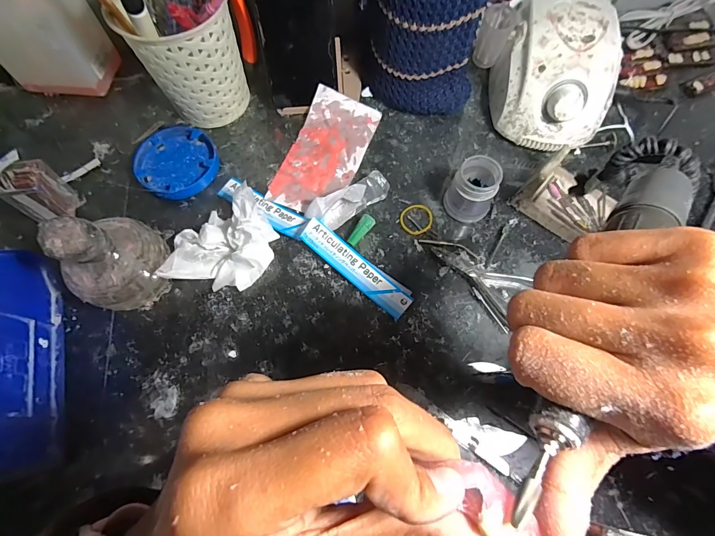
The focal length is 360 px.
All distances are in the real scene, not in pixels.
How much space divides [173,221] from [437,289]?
26.1 cm

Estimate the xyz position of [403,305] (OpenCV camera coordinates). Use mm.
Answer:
(40, 33, 319)

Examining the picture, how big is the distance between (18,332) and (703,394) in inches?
15.51

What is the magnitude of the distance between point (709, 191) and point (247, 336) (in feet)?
1.549

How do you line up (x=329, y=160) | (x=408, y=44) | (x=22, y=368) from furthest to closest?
(x=329, y=160) → (x=408, y=44) → (x=22, y=368)

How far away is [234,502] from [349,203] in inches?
11.83

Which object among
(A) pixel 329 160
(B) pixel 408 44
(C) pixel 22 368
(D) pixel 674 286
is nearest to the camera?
(D) pixel 674 286

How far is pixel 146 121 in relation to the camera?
398 millimetres

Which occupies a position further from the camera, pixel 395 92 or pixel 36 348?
pixel 395 92

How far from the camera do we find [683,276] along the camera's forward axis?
110 millimetres

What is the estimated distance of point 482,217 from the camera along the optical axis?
0.353 metres

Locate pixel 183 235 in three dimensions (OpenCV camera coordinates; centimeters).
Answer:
(-15.9, -3.0, 33.1)

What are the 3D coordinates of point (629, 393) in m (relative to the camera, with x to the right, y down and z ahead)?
(0.078, 0.036, 0.104)

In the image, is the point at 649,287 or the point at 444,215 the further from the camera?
the point at 444,215

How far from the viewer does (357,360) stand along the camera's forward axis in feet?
1.006

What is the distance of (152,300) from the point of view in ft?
1.052

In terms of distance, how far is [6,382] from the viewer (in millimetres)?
253

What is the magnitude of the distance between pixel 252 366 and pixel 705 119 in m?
0.543

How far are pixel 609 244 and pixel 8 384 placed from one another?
1.214 feet

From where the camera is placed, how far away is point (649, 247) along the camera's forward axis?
0.404 ft

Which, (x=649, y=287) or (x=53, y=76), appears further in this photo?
(x=53, y=76)

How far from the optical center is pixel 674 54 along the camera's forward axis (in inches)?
16.64

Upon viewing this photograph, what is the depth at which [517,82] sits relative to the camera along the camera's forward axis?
1.143 ft
